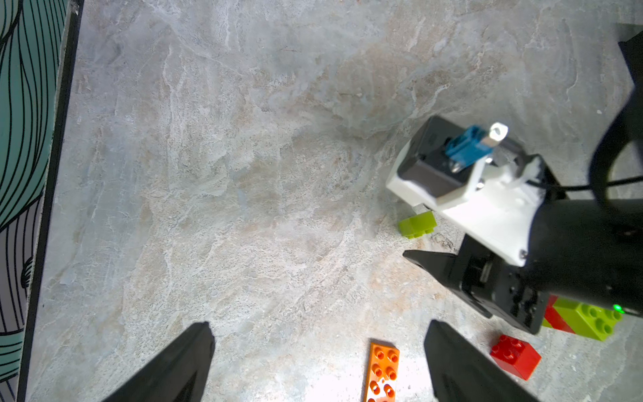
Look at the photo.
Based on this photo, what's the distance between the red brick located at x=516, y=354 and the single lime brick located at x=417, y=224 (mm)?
170 mm
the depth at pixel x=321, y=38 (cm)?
35.0 cm
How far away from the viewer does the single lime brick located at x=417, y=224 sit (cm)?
27.6 cm
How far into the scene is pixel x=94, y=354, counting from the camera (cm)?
24.0 cm
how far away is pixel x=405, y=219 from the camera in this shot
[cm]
29.2 cm
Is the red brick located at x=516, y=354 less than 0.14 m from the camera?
no
